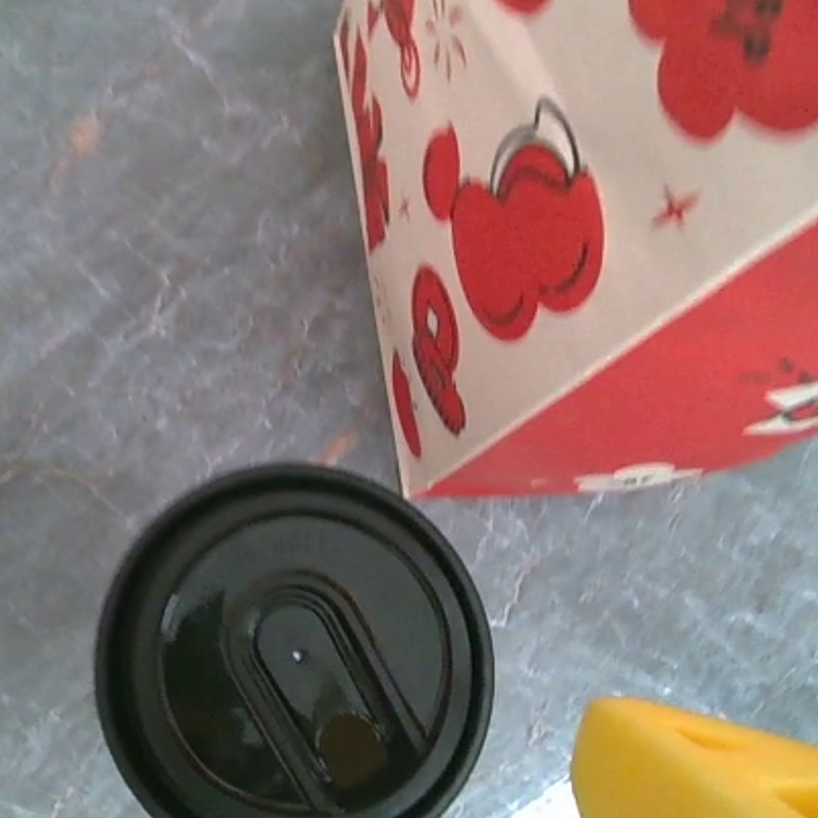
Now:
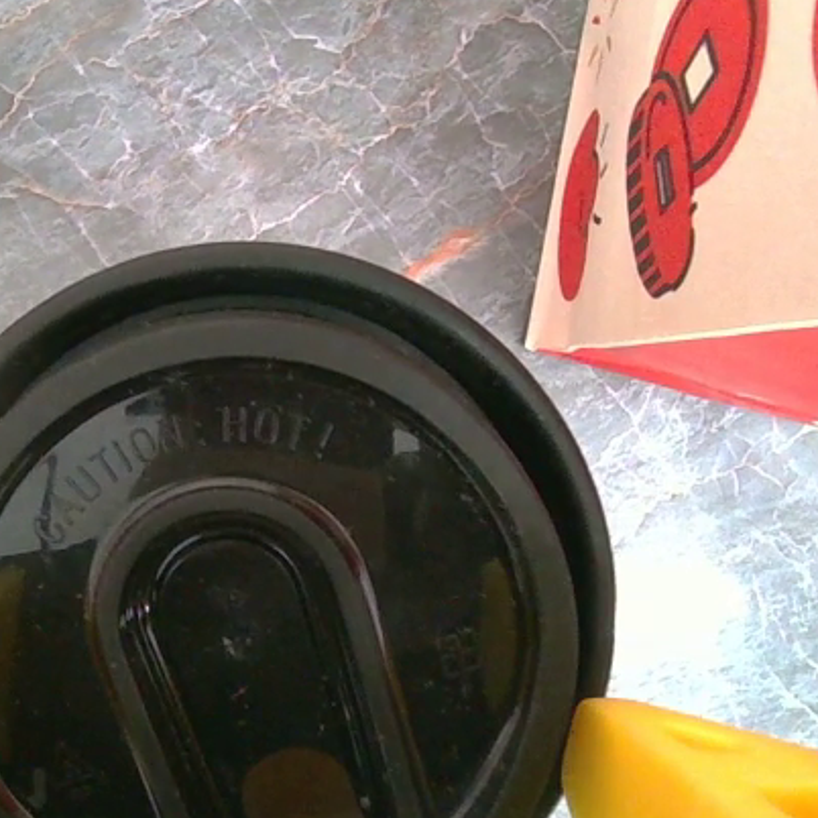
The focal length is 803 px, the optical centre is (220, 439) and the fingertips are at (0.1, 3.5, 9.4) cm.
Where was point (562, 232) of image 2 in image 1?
[401, 418]
